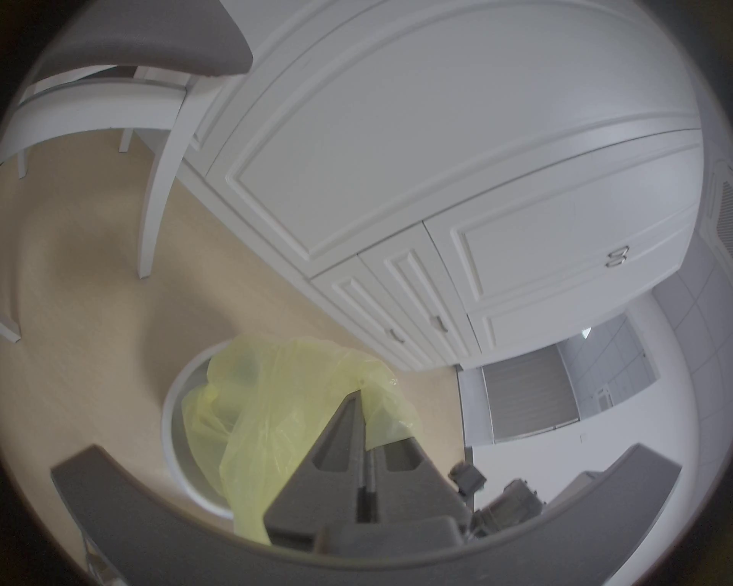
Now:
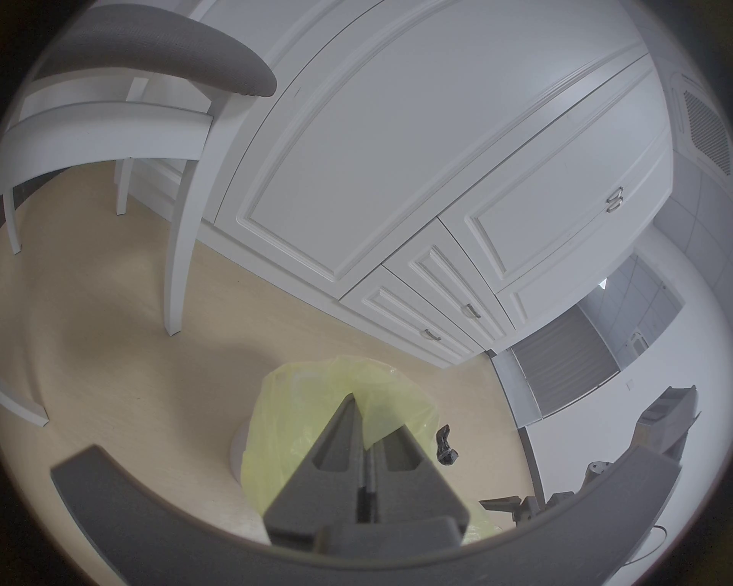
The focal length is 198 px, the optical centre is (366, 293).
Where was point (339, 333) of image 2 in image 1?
[304, 311]
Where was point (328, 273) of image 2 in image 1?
[303, 250]
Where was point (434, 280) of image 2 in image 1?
[407, 283]
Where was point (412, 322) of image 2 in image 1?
[379, 319]
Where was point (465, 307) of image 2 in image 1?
[434, 318]
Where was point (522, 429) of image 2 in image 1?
[469, 448]
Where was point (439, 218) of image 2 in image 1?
[424, 223]
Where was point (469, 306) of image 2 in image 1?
[438, 318]
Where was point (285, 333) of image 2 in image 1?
[249, 299]
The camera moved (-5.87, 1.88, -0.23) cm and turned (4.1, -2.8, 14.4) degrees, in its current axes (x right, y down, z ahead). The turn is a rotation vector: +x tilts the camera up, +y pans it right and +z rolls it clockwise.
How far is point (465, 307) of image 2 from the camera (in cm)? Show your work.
Same point in image 1: (434, 318)
Lens distortion: too large to triangulate
Estimated depth ≈ 65.2 cm
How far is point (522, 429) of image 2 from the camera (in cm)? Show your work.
Same point in image 1: (469, 448)
Lens distortion: too large to triangulate
Estimated depth ≈ 149.4 cm
